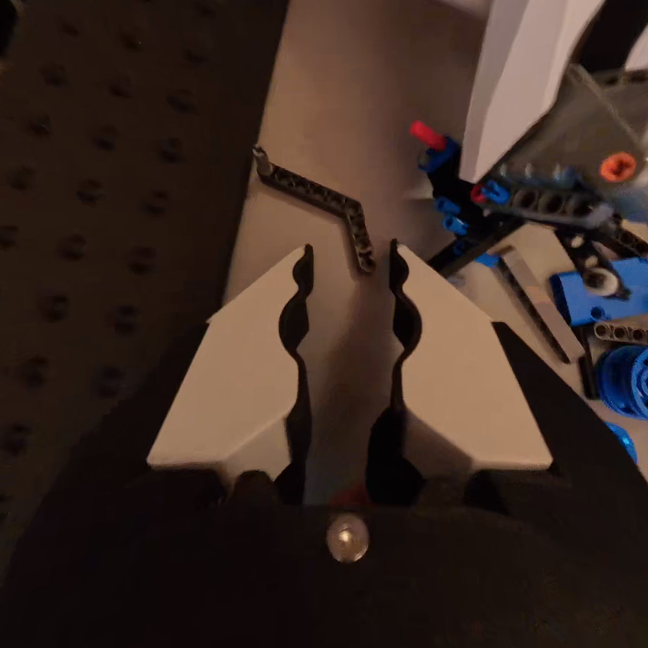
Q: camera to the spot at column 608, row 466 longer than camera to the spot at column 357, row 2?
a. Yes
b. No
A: b
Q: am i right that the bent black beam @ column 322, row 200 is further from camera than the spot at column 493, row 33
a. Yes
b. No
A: a
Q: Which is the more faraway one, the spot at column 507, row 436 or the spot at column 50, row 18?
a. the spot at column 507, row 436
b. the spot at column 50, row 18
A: b
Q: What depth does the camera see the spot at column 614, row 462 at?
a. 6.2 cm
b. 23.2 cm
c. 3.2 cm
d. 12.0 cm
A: a
